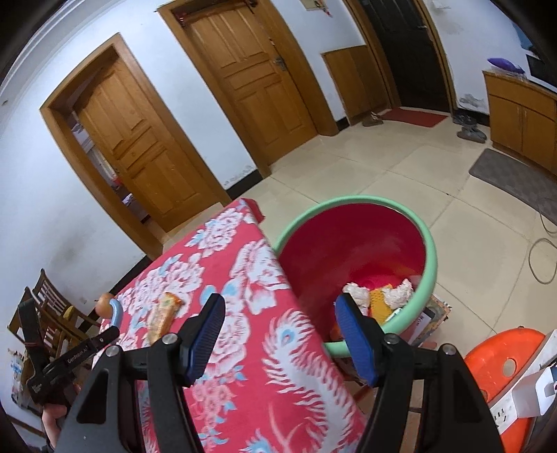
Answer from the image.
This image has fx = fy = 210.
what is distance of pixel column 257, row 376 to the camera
18.5 cm
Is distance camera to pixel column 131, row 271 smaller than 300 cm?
yes
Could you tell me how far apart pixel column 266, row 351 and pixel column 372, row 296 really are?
32.6 cm
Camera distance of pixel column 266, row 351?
20.2 cm
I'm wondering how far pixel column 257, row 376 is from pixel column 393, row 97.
292.4 cm
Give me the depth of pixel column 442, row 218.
78.7 cm
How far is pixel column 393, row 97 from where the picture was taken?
189.3 cm
